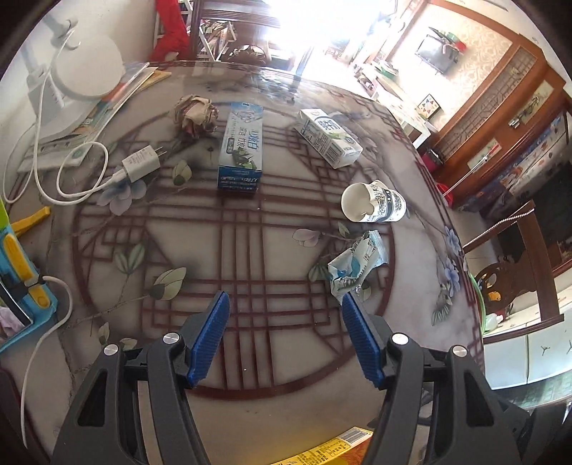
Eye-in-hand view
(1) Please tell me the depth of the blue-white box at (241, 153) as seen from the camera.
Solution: 22.7 cm.
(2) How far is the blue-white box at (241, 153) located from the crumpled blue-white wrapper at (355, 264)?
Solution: 16.9 cm.
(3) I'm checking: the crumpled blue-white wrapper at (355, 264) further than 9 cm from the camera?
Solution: Yes.
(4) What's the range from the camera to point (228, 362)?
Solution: 16.9 cm.
